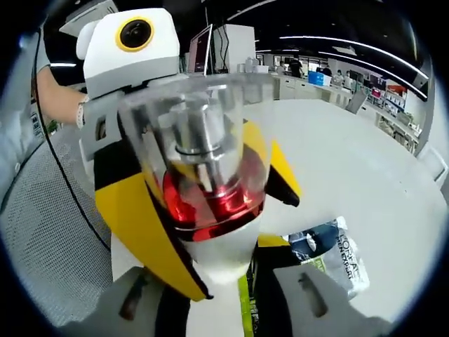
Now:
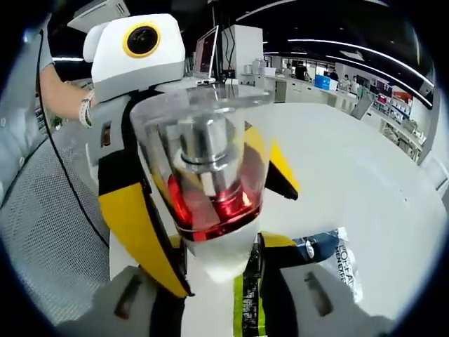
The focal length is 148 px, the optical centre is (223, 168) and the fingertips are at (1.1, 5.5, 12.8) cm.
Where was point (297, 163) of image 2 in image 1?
[296, 159]
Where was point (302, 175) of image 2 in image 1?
[302, 174]
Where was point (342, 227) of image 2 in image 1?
[341, 217]
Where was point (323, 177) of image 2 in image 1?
[322, 171]
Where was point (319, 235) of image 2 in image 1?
[319, 227]
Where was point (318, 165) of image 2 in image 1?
[317, 160]
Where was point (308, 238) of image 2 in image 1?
[307, 231]
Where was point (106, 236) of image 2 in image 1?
[108, 240]
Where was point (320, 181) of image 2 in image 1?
[319, 175]
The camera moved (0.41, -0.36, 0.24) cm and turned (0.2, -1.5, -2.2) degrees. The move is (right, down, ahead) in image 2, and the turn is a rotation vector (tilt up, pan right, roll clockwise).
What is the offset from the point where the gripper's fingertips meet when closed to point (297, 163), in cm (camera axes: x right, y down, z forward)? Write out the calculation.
In image 1: (296, 159)
Lens distortion: small
Without the rotation = (296, 159) rotated by (-0.2, 1.5, 2.2) degrees = (301, 162)
Shift in x = 301 - 297 = 4 px, too small to triangulate
Estimated depth ~ 27.6 cm
Right of the camera ~ 15.1 cm
Down from the camera ~ -1.0 cm
From the fingertips = (right, down, depth) - fingertips = (15.1, -1.0, 27.6) - (1.1, 5.5, 12.8) = (14.0, -6.5, 14.8) cm
If I closed now, would that point be between the fingertips? no
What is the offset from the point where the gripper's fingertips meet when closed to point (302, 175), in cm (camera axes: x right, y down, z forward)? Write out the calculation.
In image 1: (302, 174)
Lens distortion: small
Without the rotation = (302, 174) rotated by (-0.2, 1.5, 2.2) degrees = (307, 178)
Shift in x = 307 - 302 = 5 px, too small to triangulate
Estimated depth ~ 24.7 cm
Right of the camera ~ 14.8 cm
Down from the camera ~ 1.3 cm
From the fingertips = (right, down, depth) - fingertips = (14.8, 1.3, 24.7) - (1.1, 5.5, 12.8) = (13.7, -4.2, 11.9) cm
If I closed now, would that point be between the fingertips? no
